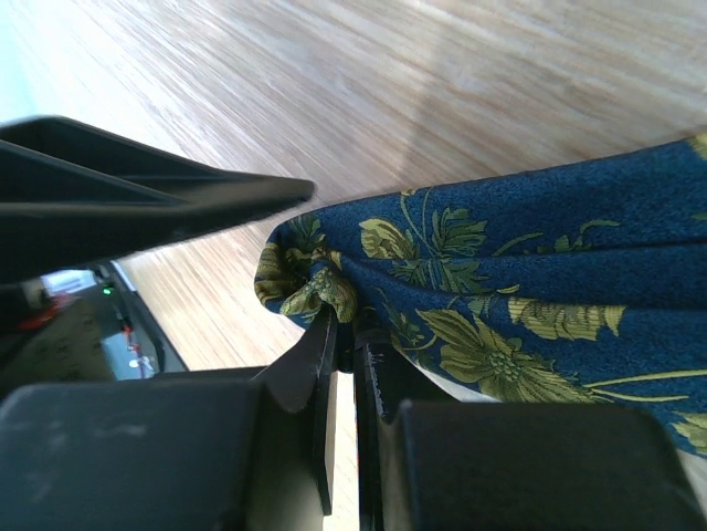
quick check: pixel 291,281 or pixel 529,297 closer to cam? Pixel 529,297
Which sits in front relative to the camera, pixel 474,184 or pixel 266,41? Pixel 474,184
What distance is pixel 48,230 from the camera at? 8.2 centimeters
4 centimeters: is pixel 584,282 farther than that from the camera? Yes
Guess how far pixel 144,72 is from the lens. 23.0 centimeters
